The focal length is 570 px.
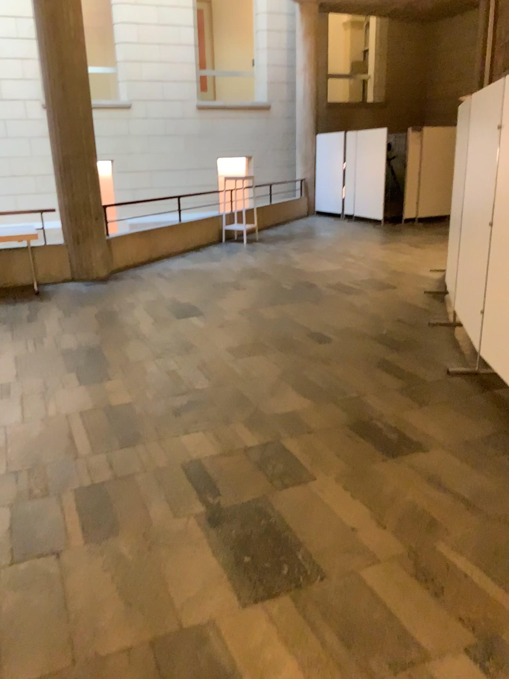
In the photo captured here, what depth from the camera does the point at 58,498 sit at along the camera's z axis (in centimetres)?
266

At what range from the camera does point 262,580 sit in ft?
6.95

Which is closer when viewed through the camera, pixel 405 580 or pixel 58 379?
pixel 405 580

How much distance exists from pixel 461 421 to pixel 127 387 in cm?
221

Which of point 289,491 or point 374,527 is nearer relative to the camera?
point 374,527

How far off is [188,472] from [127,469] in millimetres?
332

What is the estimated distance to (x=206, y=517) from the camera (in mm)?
2490

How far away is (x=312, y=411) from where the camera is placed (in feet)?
11.6

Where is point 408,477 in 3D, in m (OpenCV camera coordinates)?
(0.76, 0.71, 2.77)

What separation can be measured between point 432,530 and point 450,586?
31cm

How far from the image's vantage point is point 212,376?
4.10 meters

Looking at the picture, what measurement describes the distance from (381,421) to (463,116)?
2.66m

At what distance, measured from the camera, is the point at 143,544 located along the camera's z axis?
234cm

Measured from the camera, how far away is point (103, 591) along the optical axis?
6.86 ft

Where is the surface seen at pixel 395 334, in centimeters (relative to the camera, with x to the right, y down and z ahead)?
(124, 2, 494)

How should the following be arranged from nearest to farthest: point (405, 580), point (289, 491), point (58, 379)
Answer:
point (405, 580), point (289, 491), point (58, 379)

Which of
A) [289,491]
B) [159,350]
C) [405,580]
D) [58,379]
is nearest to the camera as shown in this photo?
[405,580]

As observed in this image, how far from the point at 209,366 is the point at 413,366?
153cm

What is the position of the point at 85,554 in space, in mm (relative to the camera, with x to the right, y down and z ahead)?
(-681, 897, 2283)

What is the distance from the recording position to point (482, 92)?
164 inches

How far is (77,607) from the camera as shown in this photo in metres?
2.02

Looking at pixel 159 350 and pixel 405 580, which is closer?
pixel 405 580

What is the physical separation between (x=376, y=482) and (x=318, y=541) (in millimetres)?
535
